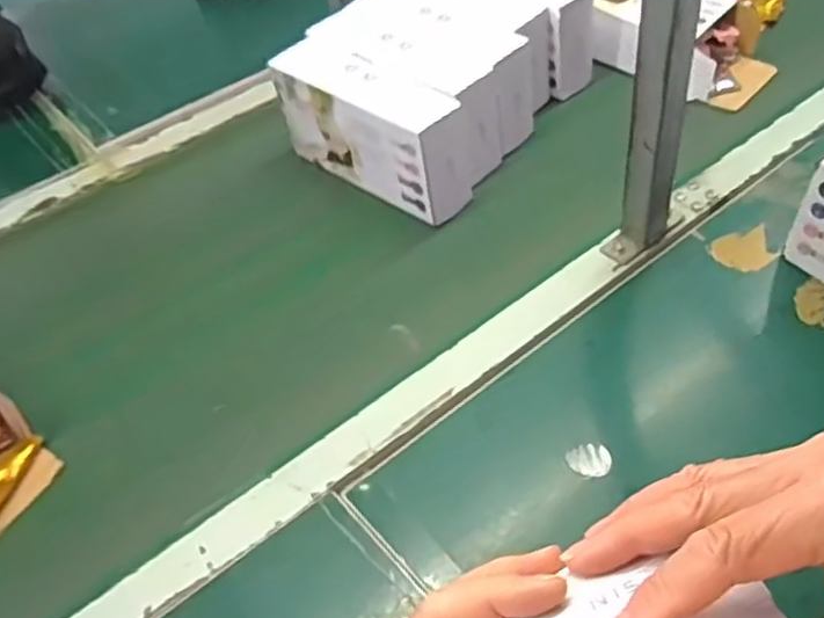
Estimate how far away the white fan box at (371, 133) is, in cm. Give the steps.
Edge pixels: (272, 77), (472, 178)
Real size ~ 20.3 cm
Size in the image = sqrt((472 - 272)**2 + (178 - 77)**2) = 224 px
Focal length ~ 750 px
Depth = focal length * real size / size in the image = 750 * 20.3 / 224 = 68.0 cm
